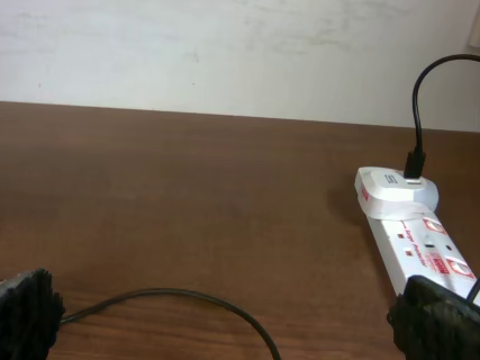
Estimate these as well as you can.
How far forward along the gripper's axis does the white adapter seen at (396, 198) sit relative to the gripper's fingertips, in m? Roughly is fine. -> 0.23 metres ahead.
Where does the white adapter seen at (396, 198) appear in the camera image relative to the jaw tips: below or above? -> In the camera image, the white adapter seen at (396, 198) is above the jaw tips.
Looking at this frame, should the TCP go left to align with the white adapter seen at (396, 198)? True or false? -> false
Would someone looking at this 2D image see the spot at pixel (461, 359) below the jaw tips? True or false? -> True.
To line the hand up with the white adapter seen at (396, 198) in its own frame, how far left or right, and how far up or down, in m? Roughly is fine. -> Move the gripper 0.16 metres to the right and 0.11 metres down.
